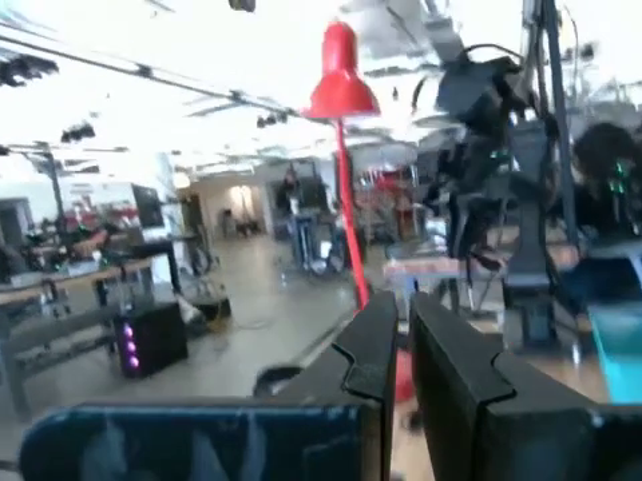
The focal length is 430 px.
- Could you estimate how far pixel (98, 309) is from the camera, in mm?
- 3625mm
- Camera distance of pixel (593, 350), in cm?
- 67.2cm
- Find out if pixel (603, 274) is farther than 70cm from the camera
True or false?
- true
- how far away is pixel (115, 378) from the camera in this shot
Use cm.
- 364.2cm
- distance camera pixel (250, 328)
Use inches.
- 179.4in
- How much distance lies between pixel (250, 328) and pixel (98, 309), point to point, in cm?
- 144.6cm
